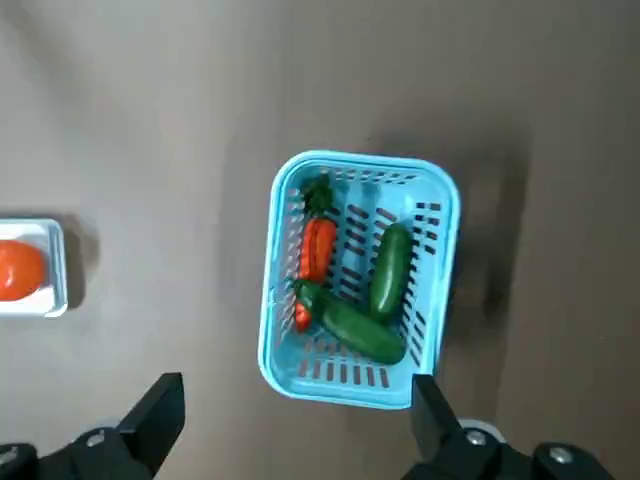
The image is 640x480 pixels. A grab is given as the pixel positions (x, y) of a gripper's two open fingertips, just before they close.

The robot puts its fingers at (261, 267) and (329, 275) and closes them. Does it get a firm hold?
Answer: Yes

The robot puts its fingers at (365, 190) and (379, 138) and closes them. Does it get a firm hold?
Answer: Yes

